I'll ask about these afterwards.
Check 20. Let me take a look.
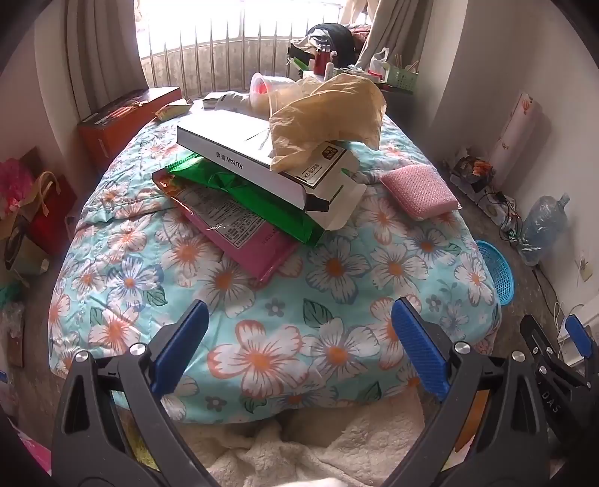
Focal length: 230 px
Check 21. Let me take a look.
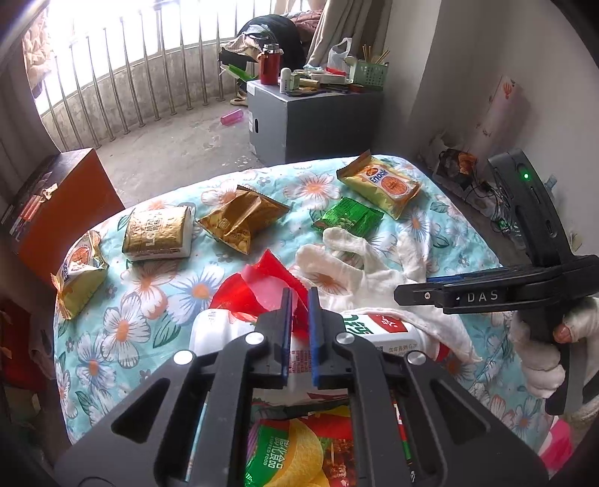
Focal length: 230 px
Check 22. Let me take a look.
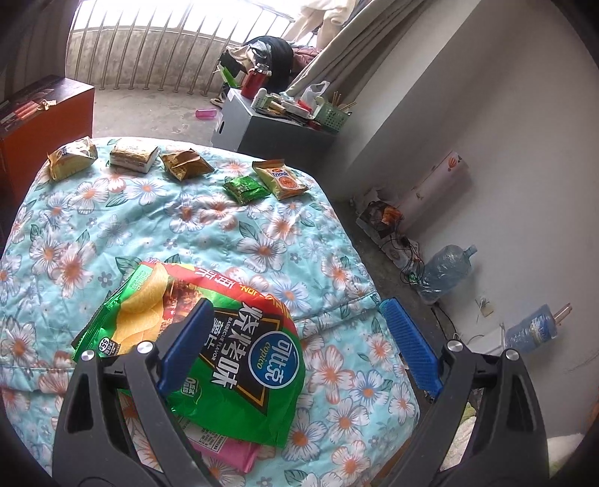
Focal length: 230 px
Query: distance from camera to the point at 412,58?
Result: 883 mm
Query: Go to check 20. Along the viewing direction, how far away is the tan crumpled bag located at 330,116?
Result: 213 mm
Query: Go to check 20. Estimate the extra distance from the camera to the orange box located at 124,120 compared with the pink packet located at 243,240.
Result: 418 mm
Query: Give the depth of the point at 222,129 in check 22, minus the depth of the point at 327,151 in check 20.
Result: 844 mm
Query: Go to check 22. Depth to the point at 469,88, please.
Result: 1084 mm
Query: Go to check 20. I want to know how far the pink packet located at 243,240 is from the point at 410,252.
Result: 181 mm
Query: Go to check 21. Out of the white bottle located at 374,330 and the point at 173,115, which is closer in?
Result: the white bottle located at 374,330
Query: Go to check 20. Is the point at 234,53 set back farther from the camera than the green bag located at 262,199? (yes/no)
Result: yes
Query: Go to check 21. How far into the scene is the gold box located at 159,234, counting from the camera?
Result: 196 mm
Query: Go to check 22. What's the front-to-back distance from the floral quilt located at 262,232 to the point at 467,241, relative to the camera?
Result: 980 mm
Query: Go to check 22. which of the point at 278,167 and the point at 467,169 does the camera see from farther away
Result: the point at 467,169
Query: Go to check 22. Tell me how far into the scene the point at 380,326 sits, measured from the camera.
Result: 355 mm
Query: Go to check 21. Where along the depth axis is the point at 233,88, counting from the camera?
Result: 1699 mm
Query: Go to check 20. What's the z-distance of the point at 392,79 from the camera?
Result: 1006 mm
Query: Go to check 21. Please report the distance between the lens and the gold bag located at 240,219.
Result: 218 mm
